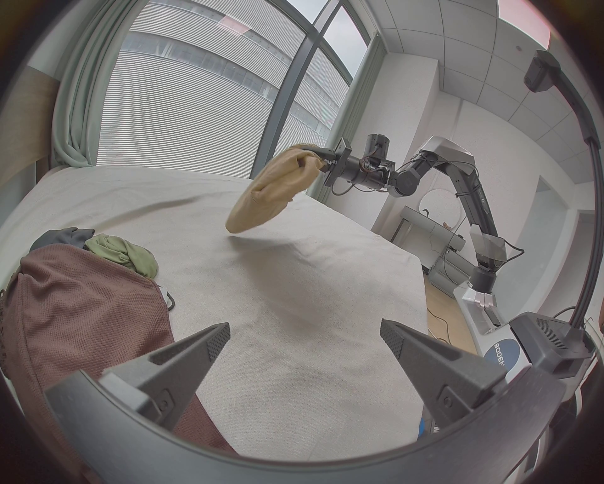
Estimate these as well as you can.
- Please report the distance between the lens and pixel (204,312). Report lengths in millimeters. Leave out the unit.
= 213
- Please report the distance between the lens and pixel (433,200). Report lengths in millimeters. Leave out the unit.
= 2107
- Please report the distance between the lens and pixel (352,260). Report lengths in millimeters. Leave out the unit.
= 572
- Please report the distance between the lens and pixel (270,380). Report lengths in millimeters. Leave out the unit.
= 165
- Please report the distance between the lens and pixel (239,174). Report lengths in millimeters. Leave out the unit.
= 1391
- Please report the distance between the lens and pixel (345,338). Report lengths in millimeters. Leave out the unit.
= 264
